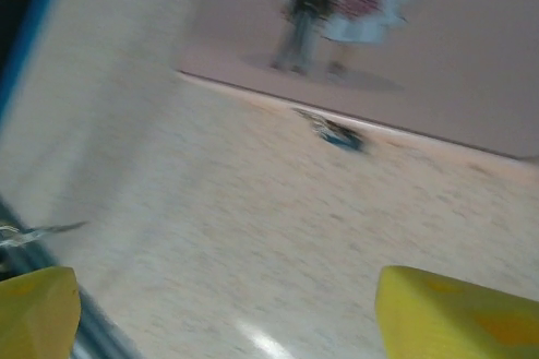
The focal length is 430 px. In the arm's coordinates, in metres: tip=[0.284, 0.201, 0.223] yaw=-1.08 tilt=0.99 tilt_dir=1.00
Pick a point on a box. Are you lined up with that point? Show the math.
Box: at (480, 27)
Spot straight below the gripper: (441, 284)
Gap right in the picture ≈ 0.053 m
Gap up in the picture ≈ 0.110 m
Picture right, in the arm's axes = (cos(yaw), sin(yaw)) = (cos(-1.08), sin(-1.08)) = (0.471, -0.882)
Picture up, in the arm's axes = (-sin(yaw), cos(yaw)) = (0.882, 0.471)
Move = gap right × picture right + gap up × picture up = 0.053 × (0.471, -0.882) + 0.110 × (0.882, 0.471) = (0.122, 0.005) m
Target = tip + move = (0.284, 0.201) + (0.122, 0.005) = (0.406, 0.206) m
Length of the move = √(0.122² + 0.005²) = 0.122 m
Lined up (within 0.02 m)? 0.122 ≥ 0.02, so no
